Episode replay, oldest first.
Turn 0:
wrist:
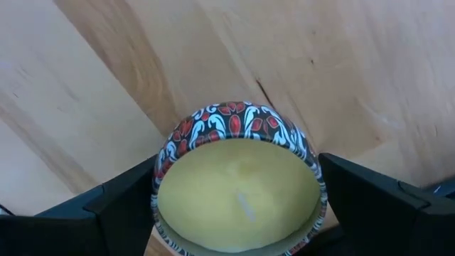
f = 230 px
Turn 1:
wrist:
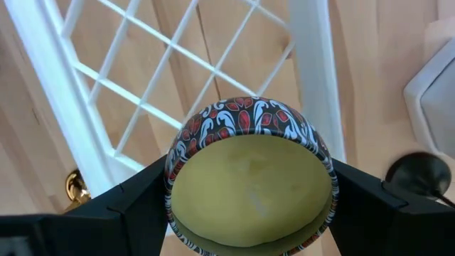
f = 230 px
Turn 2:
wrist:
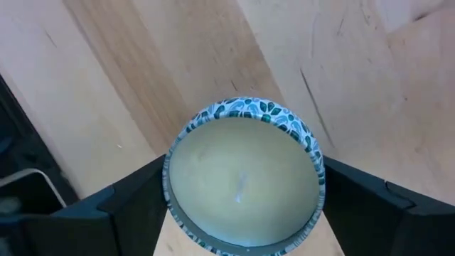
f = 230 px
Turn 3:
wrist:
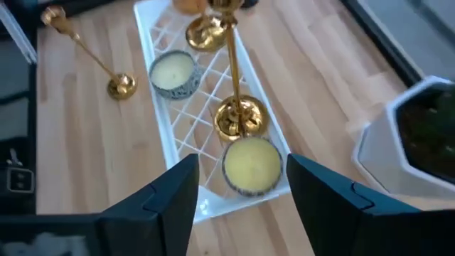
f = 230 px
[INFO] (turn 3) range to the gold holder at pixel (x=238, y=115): 25.8 cm
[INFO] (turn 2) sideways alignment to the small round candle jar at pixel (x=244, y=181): 0.4 cm left
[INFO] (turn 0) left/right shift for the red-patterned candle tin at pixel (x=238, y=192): 0.5 cm left
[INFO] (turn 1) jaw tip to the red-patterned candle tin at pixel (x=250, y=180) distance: 1.8 cm
